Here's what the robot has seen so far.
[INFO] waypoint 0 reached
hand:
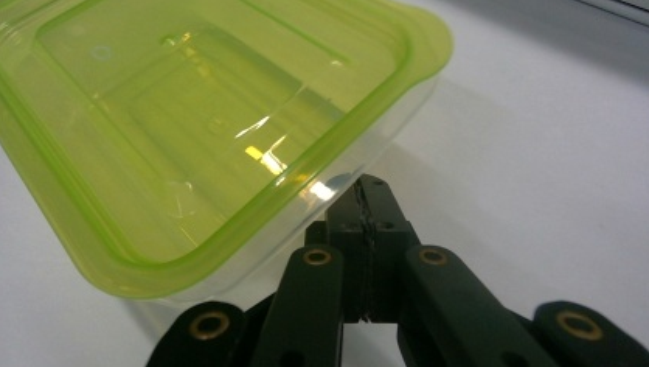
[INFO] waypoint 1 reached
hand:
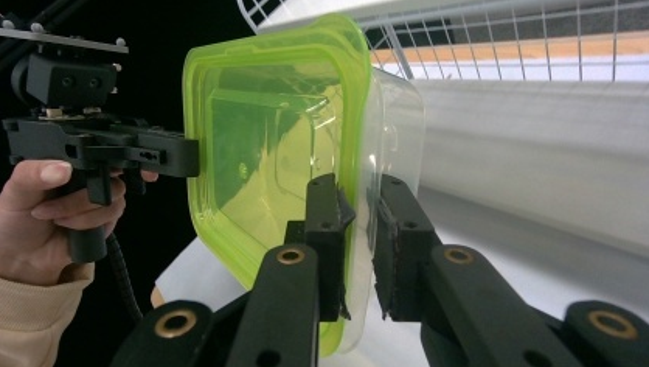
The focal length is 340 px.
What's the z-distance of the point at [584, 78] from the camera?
316 mm.
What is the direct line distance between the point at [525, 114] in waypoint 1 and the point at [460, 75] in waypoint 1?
115 mm.
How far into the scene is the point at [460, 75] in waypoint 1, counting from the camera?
420 mm.
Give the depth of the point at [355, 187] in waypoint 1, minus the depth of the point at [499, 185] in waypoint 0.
-35 mm.
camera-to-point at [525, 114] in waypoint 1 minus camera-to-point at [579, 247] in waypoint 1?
82 mm.
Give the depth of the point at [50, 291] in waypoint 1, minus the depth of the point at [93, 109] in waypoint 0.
111 mm.
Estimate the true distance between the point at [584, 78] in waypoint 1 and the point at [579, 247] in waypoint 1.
172 mm.
